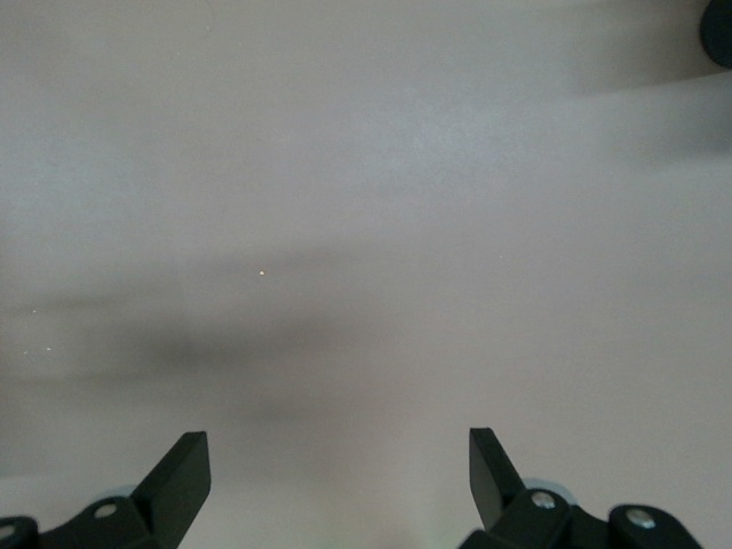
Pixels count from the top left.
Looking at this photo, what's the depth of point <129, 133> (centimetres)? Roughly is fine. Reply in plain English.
Looking through the camera, point <129, 133> is about 54 centimetres away.
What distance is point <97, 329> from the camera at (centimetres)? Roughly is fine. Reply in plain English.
The estimated depth of point <97, 329> from the camera is 59 centimetres.
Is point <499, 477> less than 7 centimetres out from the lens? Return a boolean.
false
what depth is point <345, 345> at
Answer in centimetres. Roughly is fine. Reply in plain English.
The camera is separated from point <345, 345> by 59 centimetres.
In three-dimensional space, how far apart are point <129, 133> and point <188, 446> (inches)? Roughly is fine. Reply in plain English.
distance from point <129, 133> to point <188, 446> is roughly 21 inches
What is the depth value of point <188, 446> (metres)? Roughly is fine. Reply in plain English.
Point <188, 446> is at a depth of 0.14 metres.
